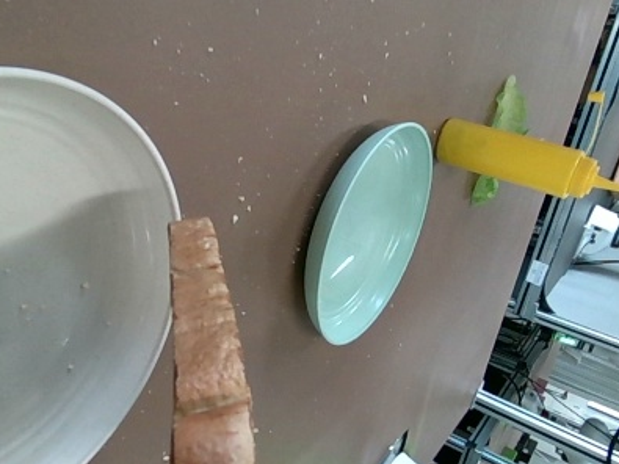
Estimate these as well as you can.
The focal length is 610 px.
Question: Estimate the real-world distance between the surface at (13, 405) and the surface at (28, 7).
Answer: ~167 mm

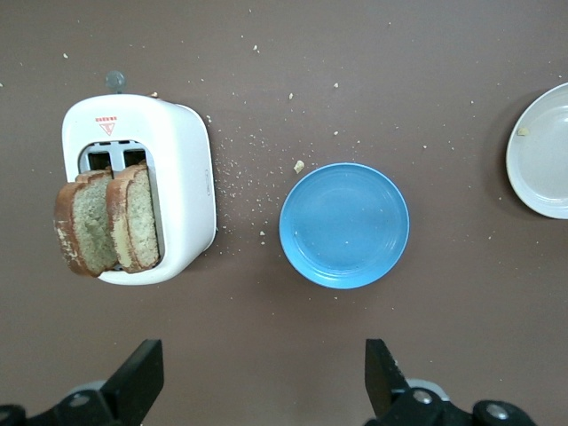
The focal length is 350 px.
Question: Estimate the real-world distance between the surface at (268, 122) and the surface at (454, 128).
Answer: ~279 mm

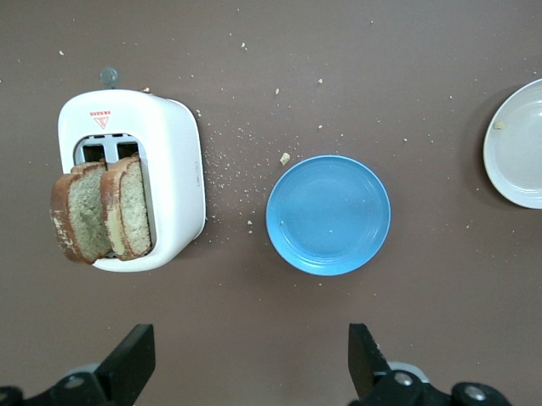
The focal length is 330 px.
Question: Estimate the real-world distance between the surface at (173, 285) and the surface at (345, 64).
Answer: ~467 mm

